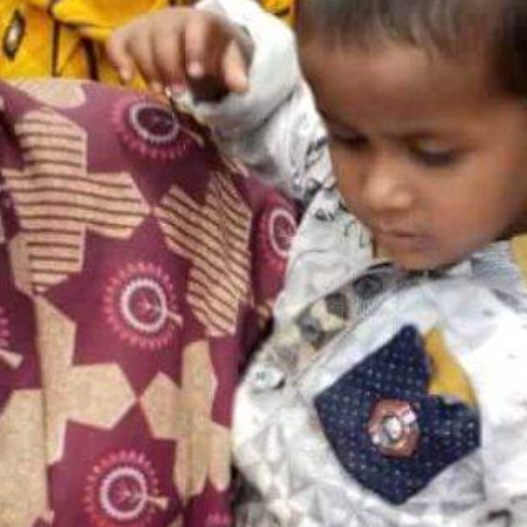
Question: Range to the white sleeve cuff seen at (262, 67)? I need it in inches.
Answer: 44.2 inches

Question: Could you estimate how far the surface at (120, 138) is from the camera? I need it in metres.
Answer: 1.071 metres

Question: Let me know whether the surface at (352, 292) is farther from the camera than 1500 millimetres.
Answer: nope

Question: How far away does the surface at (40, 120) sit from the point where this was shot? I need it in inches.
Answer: 41.7 inches

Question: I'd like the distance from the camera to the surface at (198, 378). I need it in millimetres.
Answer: 1066 millimetres

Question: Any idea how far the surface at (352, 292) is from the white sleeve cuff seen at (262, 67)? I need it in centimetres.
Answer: 12.2 centimetres

